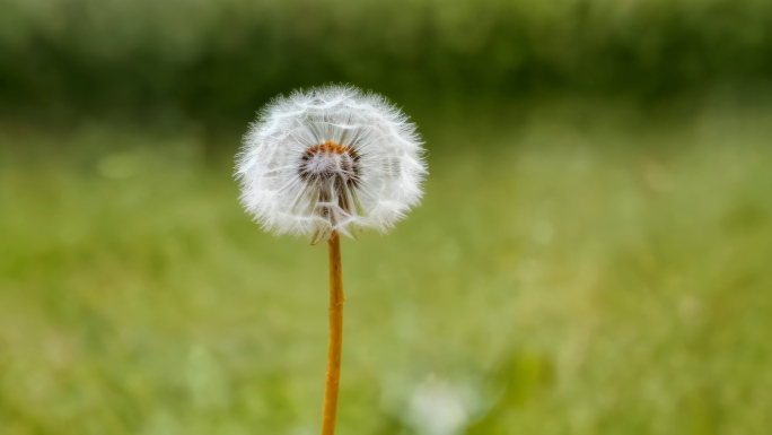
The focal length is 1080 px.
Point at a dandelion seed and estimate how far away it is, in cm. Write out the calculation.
Position in the image: (331, 165)
Edges: (236, 172), (421, 158)
Size in pixels = √((421 - 236)² + (172 - 158)²) = 186 px
Real size ≈ 4.5 cm
Distance from the camera = focal length × real size / size in pixels = 1080 × 4.5 / 186 = 26.1 cm
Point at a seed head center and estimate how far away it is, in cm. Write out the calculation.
Position in the image: (330, 163)
Edges: (300, 162), (358, 164)
Size in pixels = √((358 - 300)² + (164 - 162)²) = 58 px
Real size ≈ 1.4 cm
Distance from the camera = focal length × real size / size in pixels = 1080 × 1.4 / 58 = 26.1 cm
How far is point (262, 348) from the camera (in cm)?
34.7
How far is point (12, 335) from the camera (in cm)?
33.8
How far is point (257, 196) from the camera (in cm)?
26.1
